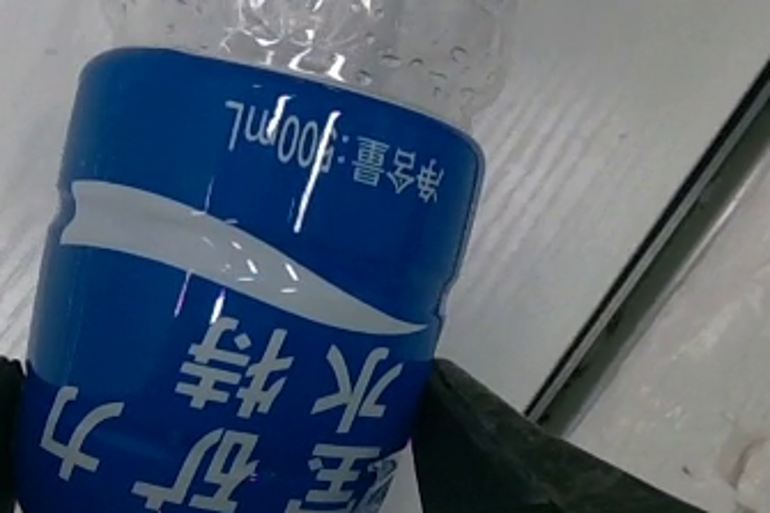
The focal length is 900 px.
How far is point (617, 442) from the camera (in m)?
0.18
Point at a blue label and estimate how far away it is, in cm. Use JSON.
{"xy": [263, 226], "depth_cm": 11.4}
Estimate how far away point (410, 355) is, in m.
0.13
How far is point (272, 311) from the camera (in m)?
0.11
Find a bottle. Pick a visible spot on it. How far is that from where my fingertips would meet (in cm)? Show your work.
Where the fingertips would meet: at (221, 378), depth ≈ 14.9 cm
Bottle: at (274, 157), depth ≈ 11.3 cm
Forward = object depth - fingertip depth = 11.3 - 14.9 = -3.6 cm
Right of the fingertips ≈ 0.8 cm
Down from the fingertips ≈ -3.2 cm
Distance = sqrt(forward^2 + right^2 + down^2) = sqrt((-3.6)^2 + 0.8^2 + (-3.2)^2) = 4.9 cm
